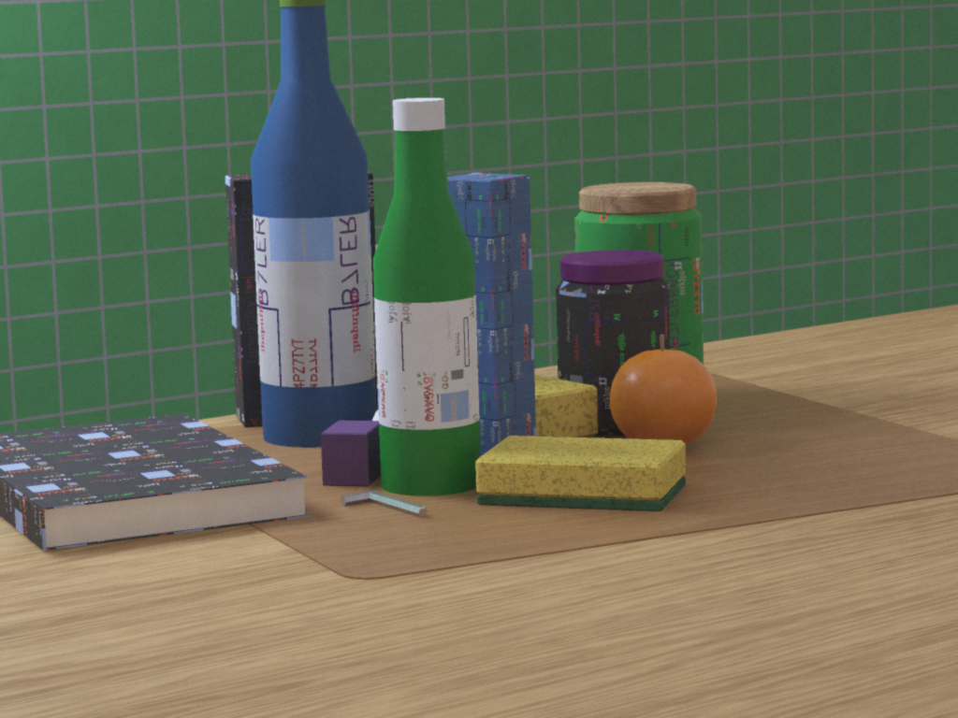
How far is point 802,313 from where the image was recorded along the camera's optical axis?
2539mm

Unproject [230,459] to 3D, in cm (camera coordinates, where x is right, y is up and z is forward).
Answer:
(-14.7, -5.9, 146.4)

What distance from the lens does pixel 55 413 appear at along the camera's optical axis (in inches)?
81.01

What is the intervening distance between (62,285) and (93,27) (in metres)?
0.214

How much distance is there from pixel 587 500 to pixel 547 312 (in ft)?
3.095

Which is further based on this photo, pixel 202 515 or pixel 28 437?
pixel 28 437

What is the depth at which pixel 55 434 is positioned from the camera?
61.34 inches

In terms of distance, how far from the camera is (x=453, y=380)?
1452 mm

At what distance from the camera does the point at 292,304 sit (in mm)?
1598

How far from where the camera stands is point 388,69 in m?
2.210

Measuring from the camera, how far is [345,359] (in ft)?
5.275

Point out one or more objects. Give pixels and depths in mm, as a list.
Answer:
- hex key (384, 502): 1432 mm
- bottle (425, 319): 1442 mm

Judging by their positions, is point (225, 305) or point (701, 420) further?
point (225, 305)

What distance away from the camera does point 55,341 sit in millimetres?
2050

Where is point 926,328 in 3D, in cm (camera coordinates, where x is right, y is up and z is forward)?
(36.7, 2.5, 202.9)

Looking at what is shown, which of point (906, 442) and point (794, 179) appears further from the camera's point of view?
point (794, 179)

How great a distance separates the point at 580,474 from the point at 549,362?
94.7cm

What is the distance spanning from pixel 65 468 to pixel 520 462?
0.881 feet
